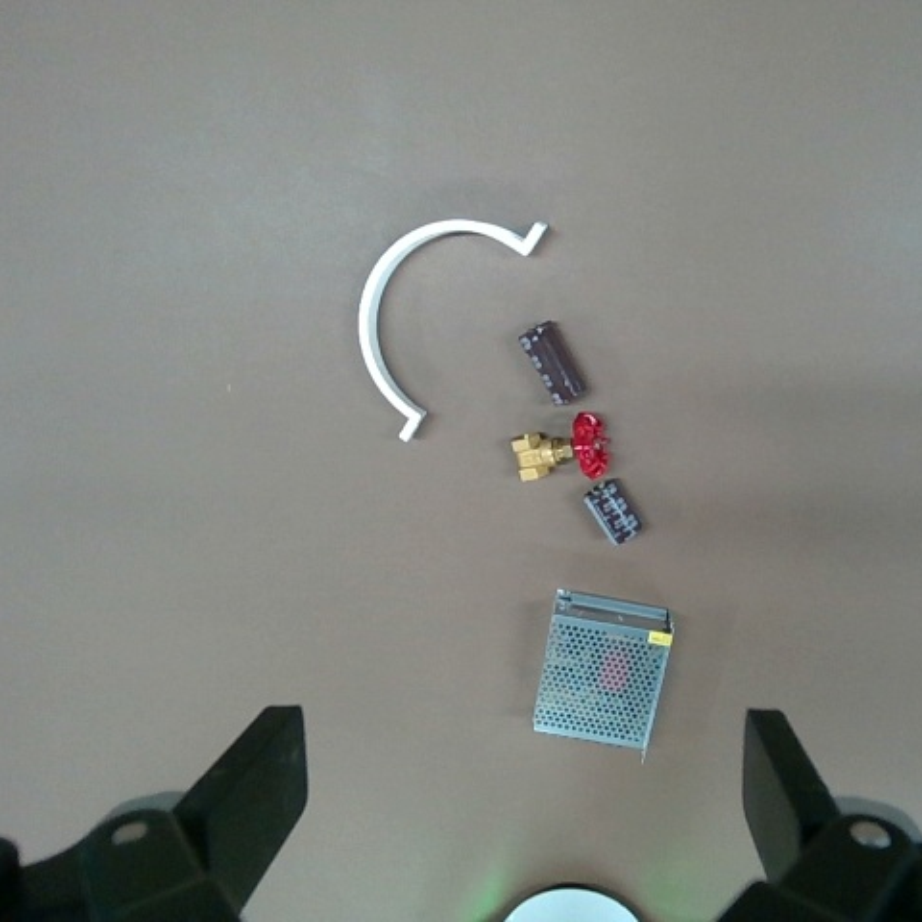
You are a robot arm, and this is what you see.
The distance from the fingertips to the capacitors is 43.4cm.
